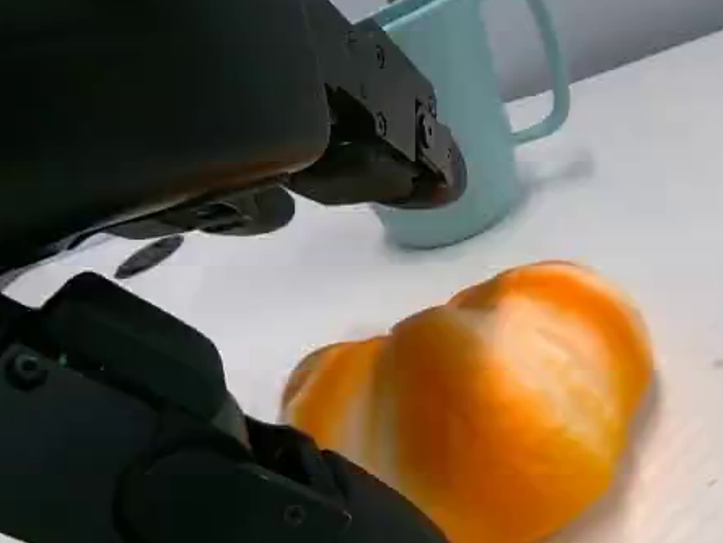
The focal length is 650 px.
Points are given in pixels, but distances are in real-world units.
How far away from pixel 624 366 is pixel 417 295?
0.138m

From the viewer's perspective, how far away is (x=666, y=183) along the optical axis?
296 millimetres

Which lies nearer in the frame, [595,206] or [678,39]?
[595,206]

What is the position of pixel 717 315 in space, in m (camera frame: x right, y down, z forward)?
(0.114, 0.014, 0.209)

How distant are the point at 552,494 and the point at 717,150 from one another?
22.4 centimetres

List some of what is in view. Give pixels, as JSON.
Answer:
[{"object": "bread", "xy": [490, 400]}]

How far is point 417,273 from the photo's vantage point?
12.58 inches

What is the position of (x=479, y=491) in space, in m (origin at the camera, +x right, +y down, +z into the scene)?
(0.027, 0.050, 0.144)

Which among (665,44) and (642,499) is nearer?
(642,499)

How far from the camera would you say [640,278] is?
0.243 meters

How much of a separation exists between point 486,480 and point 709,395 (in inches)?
3.17

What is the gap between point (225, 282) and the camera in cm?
41.9

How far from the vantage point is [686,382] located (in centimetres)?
18.9

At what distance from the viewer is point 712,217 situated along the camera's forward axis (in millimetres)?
258

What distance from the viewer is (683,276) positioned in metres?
0.234

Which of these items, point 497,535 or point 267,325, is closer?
point 497,535

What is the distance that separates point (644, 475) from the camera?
16.7 cm

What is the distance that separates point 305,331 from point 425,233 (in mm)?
79
